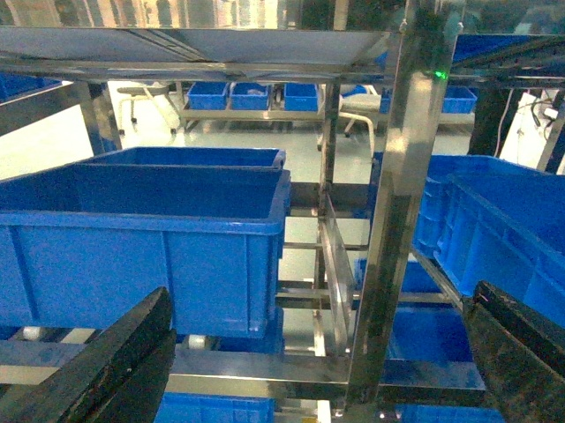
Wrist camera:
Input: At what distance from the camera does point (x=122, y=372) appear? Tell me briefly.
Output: 7.9 cm from the camera.
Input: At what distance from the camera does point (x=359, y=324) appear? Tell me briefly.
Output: 38.5 cm from the camera.
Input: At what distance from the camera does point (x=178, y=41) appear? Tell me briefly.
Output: 32.4 cm from the camera.
